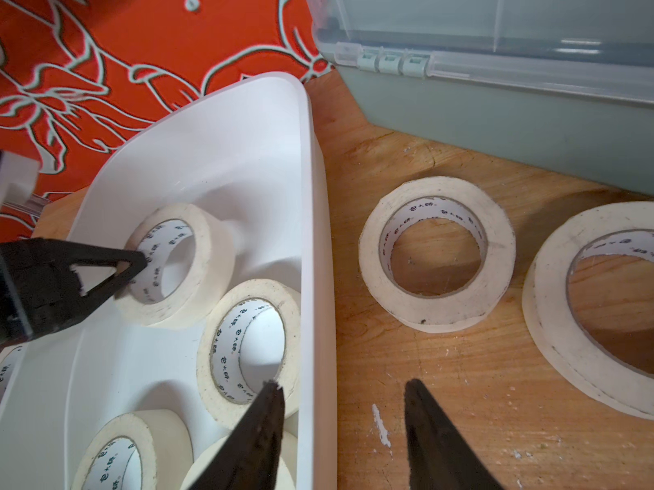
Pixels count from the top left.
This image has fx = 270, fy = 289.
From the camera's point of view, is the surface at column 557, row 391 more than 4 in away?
yes
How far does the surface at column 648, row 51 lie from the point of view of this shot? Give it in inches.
Its depth is about 4.5 in.
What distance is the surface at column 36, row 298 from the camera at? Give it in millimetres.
217 mm or so.
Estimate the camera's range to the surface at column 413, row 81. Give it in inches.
That's 8.0 in.
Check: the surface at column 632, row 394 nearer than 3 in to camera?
no
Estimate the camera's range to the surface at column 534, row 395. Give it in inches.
Approximately 7.2 in.
